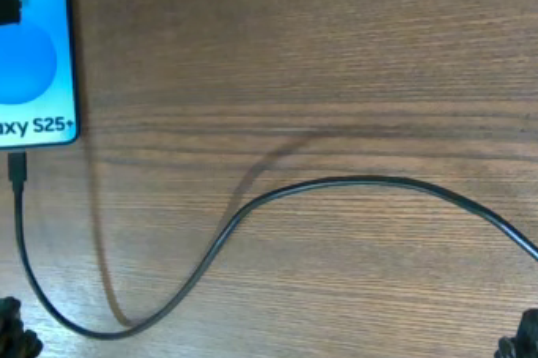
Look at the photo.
(1) From where this photo was taken, how far away is the phone?
Solution: 31.5 cm
(2) How much do the fingers need to go left or right to get in line with the phone?
Solution: 16.7 cm left
